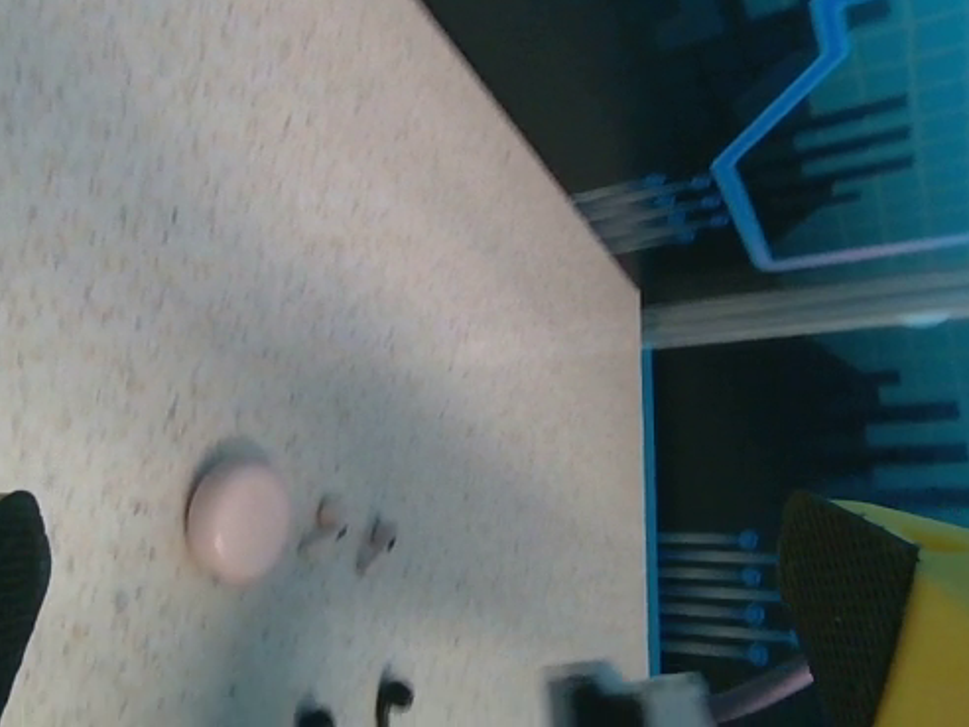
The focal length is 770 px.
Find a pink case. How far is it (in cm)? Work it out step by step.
Position in the image: (239, 519)
Opposite edges: (239, 463), (239, 584)
Size in the image = 584 - 463 = 121 px
Real size ~ 4.8 cm
Depth = focal length * real size / size in the image = 770 * 4.8 / 121 = 30.5 cm
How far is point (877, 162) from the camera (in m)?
0.670
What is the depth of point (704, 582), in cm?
81.8
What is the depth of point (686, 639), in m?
0.801
